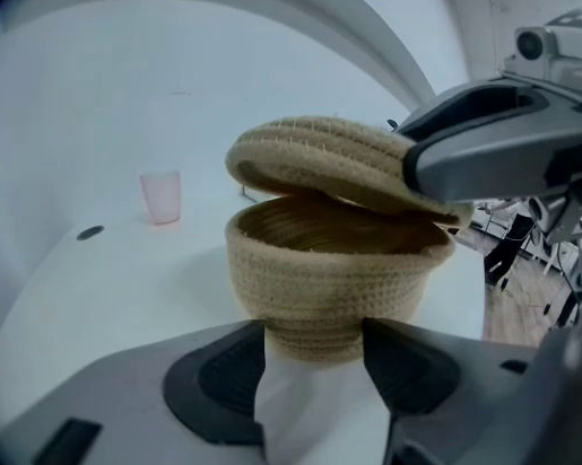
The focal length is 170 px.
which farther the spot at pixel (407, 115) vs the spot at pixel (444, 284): the spot at pixel (407, 115)
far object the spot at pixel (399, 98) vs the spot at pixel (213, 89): the spot at pixel (399, 98)
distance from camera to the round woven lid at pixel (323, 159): 5.9 cm
